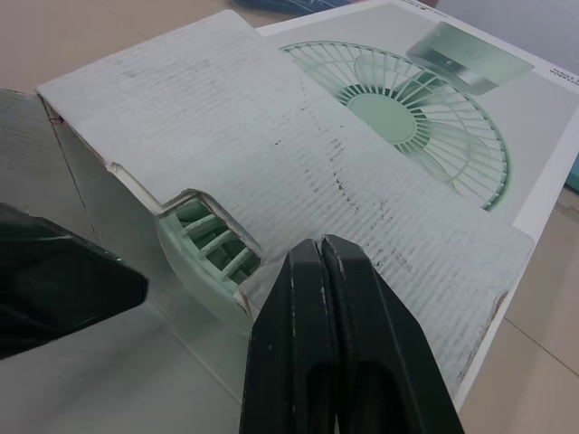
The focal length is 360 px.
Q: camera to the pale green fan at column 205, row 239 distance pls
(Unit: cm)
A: 10.8 cm, roughly.
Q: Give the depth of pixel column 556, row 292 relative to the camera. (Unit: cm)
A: Around 24.1 cm.
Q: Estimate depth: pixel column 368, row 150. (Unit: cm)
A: Its depth is about 13.2 cm.
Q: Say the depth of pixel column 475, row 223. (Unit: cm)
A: Its depth is about 11.9 cm.
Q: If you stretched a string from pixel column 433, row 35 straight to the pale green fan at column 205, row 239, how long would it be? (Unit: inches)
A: Around 7.3 in.
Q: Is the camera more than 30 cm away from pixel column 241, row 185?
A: no
